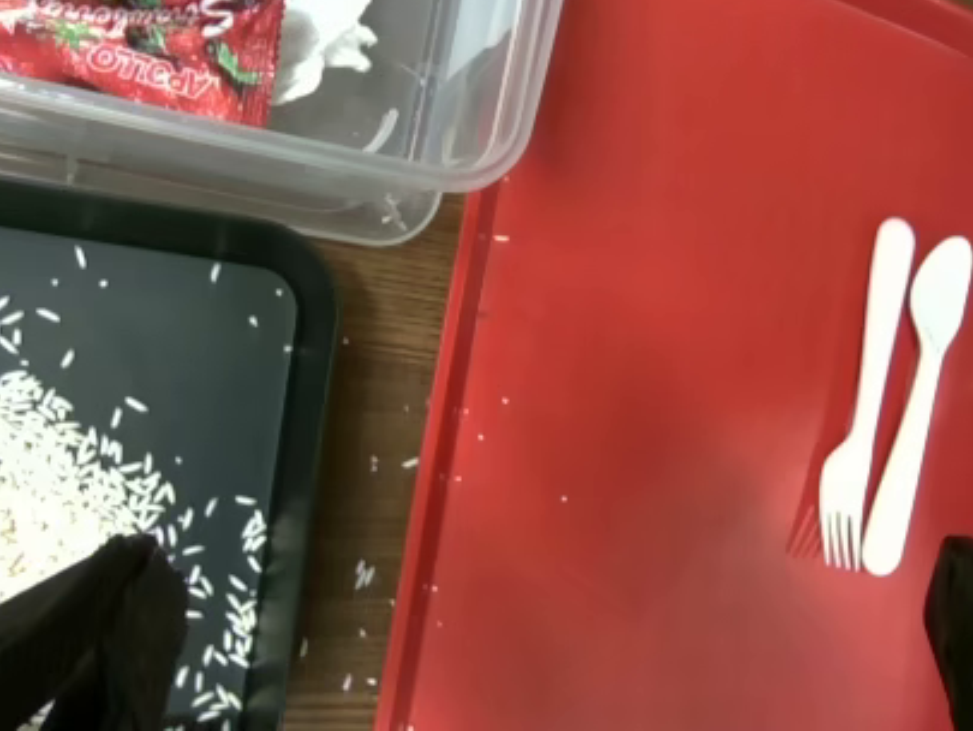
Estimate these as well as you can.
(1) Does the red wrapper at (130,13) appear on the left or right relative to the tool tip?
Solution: left
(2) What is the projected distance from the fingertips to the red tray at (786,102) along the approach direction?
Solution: 280 mm
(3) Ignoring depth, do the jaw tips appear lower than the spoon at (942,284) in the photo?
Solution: yes
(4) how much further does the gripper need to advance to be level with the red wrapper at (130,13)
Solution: 163 mm
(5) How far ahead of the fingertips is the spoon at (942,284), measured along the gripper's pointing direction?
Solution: 258 mm
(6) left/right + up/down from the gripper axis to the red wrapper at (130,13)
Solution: 121 mm left / 49 mm up
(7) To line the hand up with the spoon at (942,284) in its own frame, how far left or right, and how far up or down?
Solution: 180 mm right / 80 mm down
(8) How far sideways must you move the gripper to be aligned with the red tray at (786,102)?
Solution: 102 mm right
